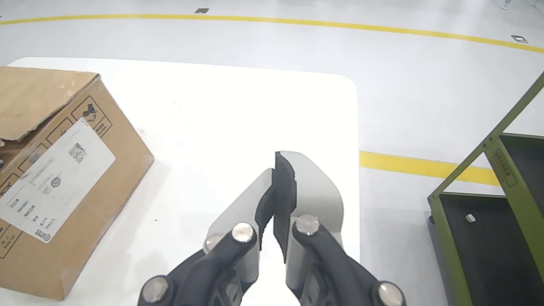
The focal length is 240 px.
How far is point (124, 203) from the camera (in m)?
0.368
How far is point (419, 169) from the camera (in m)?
1.137
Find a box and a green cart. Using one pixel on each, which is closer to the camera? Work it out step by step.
Box: pixel (53, 154), depth ≈ 25.1 cm
Green cart: pixel (515, 195), depth ≈ 54.5 cm
Comparison: 25.1 < 54.5
Answer: box
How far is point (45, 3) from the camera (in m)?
2.608
